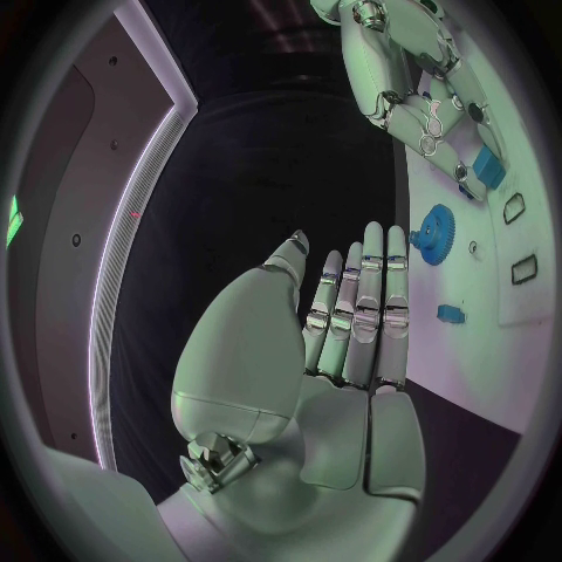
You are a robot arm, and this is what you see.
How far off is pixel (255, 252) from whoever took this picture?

roughly 62.5 cm

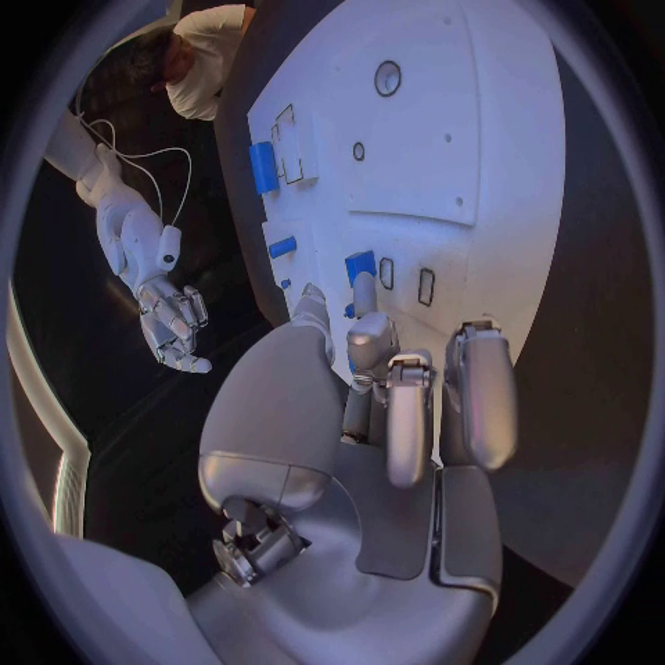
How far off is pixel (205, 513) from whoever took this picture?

roughly 40.6 cm

